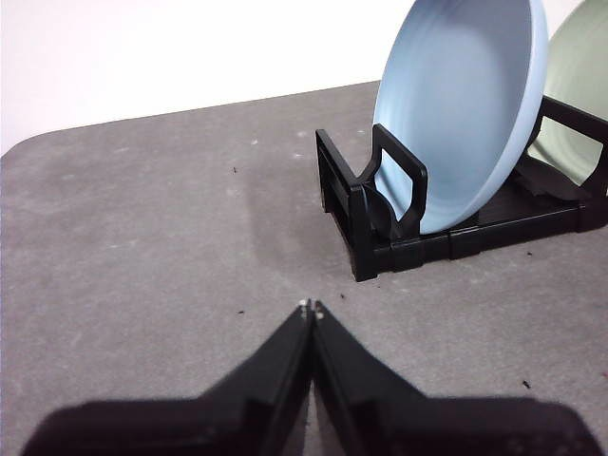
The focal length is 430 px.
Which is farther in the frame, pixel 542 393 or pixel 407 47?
pixel 407 47

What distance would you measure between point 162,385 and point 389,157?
0.833 ft

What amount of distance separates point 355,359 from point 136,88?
70.2 cm

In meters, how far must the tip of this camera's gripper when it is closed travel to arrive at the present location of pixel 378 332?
0.15

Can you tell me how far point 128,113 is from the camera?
27.60 inches

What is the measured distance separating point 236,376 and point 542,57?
0.24 m

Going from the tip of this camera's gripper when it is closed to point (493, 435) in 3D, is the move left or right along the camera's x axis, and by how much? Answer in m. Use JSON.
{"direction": "right", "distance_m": 0.022}

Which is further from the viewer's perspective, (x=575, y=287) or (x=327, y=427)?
(x=575, y=287)

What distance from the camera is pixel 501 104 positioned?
283mm

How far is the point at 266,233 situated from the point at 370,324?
0.14 m

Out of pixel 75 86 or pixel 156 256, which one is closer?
pixel 156 256

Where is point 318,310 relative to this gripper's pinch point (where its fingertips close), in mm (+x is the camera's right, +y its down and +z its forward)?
(2, -3, -8)

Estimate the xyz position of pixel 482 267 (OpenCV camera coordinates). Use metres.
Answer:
(0.124, 0.028, 0.315)

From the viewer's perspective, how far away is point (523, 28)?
9.81 inches

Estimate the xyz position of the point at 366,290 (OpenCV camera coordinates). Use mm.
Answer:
(39, 44, 307)

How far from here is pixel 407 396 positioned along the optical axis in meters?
0.08

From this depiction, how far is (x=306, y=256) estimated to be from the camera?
1.139ft

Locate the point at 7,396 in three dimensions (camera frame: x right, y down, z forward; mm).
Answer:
(-184, 102, 261)

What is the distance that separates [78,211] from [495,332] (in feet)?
1.34

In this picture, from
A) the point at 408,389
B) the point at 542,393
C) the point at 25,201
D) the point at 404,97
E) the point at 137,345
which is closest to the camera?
the point at 408,389

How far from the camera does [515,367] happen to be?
0.24 m

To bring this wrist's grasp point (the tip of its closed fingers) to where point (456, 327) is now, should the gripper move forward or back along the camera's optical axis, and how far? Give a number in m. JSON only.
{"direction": "forward", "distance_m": 0.137}

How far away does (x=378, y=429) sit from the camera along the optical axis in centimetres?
5.3

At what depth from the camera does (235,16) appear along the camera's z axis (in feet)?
2.15

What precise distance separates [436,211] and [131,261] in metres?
0.25

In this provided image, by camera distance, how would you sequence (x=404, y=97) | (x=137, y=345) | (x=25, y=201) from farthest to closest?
(x=25, y=201)
(x=404, y=97)
(x=137, y=345)

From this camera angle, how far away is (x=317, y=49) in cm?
70.4
